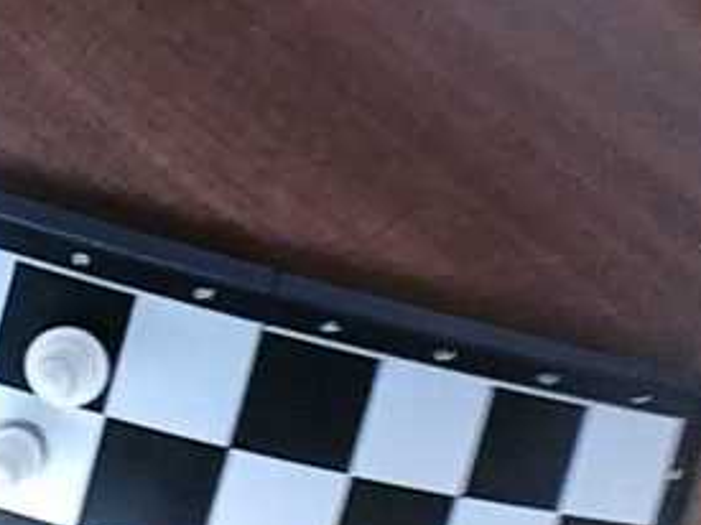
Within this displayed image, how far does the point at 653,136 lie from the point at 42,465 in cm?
20.1

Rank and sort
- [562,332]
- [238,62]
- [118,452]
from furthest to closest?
[562,332] > [238,62] > [118,452]

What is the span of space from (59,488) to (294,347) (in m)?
0.069

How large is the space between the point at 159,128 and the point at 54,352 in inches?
2.62

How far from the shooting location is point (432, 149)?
0.242 metres

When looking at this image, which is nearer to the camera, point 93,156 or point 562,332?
point 93,156

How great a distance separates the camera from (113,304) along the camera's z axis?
20.7cm

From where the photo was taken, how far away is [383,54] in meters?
0.238

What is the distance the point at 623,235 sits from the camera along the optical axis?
0.257m

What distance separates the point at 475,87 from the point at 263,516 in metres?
0.132

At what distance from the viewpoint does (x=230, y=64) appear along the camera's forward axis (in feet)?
0.750

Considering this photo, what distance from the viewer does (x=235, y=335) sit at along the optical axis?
0.704 feet

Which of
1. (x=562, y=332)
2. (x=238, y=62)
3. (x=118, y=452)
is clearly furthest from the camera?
(x=562, y=332)

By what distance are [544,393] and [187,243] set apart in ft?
0.346

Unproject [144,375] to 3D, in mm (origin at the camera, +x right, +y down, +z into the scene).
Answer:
(-50, 29, 209)

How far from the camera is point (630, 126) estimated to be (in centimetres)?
25.7

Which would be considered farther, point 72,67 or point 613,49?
point 613,49

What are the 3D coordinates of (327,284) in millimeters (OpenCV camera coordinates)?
(-6, 6, 236)

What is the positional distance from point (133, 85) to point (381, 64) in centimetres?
6.9

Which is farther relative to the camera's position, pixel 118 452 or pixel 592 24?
pixel 592 24

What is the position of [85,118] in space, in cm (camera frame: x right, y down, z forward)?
(-7.0, -3.8, 22.0)

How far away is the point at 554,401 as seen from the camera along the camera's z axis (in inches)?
9.24

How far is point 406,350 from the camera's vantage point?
0.225 metres
